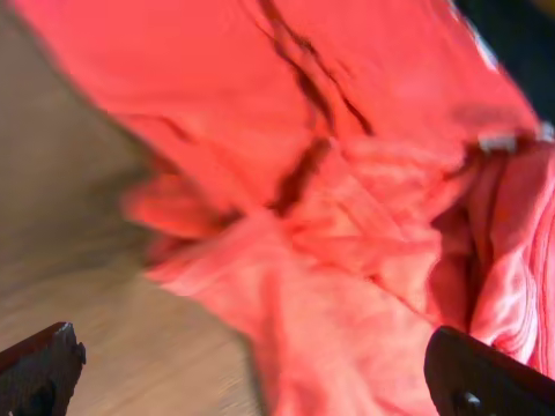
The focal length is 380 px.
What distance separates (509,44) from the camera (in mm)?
262

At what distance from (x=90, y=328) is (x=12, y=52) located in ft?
0.55

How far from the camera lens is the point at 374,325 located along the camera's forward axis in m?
0.21

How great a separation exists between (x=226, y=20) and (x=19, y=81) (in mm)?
127

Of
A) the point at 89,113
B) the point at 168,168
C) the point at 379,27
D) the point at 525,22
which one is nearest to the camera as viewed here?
the point at 168,168

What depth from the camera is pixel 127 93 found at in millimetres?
208

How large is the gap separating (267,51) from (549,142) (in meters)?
0.18

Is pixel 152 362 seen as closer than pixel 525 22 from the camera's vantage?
Yes

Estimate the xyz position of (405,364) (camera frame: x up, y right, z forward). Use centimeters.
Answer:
(-8.7, 7.0, 21.2)

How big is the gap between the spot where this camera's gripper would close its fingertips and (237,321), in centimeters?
11.6

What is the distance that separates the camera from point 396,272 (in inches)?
8.31

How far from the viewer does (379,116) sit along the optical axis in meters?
0.22

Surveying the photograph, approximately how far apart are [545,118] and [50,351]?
0.30 metres

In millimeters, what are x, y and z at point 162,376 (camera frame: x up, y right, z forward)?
(-93, -64, 203)

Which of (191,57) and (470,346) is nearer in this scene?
(470,346)

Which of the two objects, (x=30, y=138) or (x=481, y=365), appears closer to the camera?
(x=481, y=365)

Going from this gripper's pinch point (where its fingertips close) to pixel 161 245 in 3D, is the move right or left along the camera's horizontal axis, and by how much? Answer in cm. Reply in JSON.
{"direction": "left", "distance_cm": 5.7}

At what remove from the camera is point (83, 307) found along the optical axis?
0.656 ft

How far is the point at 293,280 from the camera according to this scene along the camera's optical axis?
199 mm

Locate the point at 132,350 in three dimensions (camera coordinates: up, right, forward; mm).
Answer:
(-79, -80, 202)

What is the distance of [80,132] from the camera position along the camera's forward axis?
0.692 feet

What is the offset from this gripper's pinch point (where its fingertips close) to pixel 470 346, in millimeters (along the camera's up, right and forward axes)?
(5, 47, -12)

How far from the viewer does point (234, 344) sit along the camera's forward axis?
21.1cm

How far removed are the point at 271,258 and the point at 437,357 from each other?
0.364 ft

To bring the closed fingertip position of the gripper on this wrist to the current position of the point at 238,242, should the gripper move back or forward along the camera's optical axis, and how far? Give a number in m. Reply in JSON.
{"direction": "forward", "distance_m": 0.090}

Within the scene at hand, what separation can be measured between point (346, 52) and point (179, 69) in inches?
3.93

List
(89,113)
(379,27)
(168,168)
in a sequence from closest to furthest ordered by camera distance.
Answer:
1. (168,168)
2. (89,113)
3. (379,27)
